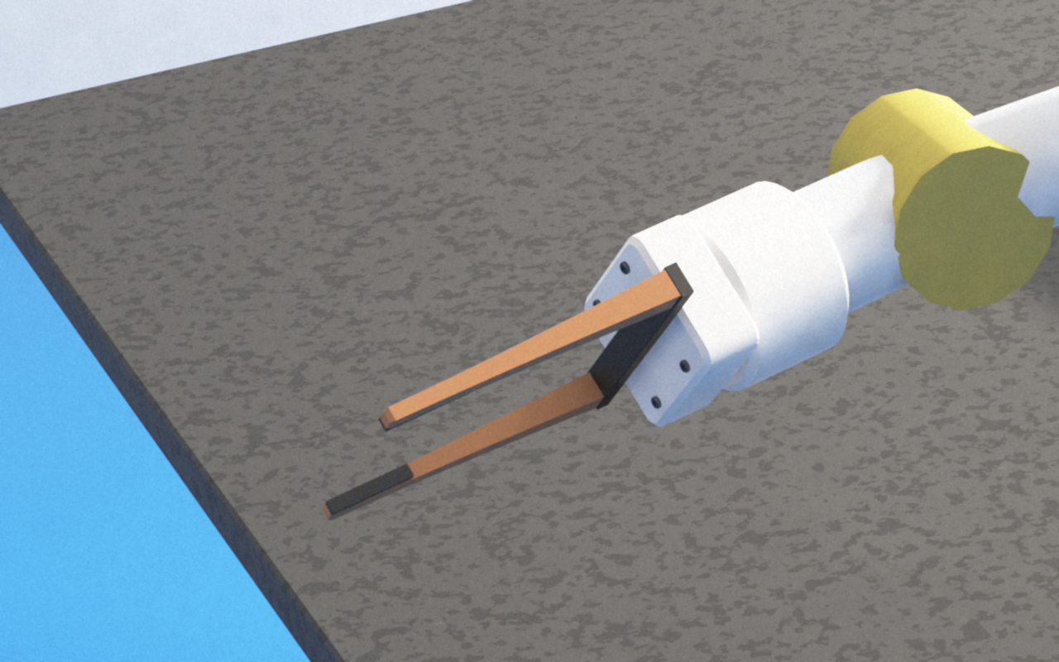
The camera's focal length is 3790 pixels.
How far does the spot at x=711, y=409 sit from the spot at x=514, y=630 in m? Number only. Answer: 0.22
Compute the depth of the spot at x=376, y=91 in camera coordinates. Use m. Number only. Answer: 2.26
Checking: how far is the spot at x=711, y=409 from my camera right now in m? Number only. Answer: 1.80
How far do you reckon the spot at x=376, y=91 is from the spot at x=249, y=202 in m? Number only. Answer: 0.17
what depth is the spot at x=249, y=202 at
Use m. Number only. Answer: 2.11
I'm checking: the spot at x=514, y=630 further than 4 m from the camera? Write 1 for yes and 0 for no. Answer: 0
